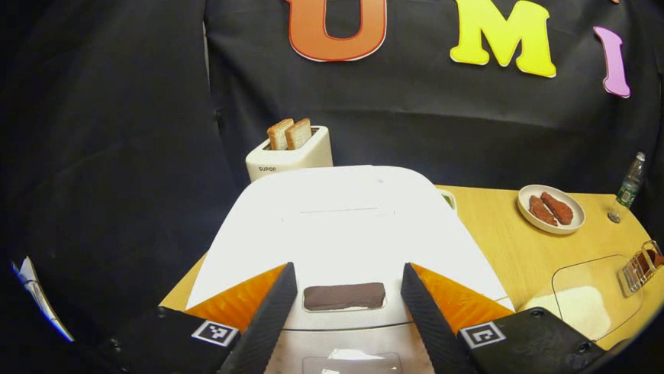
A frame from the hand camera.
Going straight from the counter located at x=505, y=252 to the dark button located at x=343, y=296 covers 403 millimetres.
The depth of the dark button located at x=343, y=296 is 159 millimetres.
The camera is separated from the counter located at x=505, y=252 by 378 millimetres.
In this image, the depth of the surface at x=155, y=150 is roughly 582 millimetres.
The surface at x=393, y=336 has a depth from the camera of 123 millimetres.
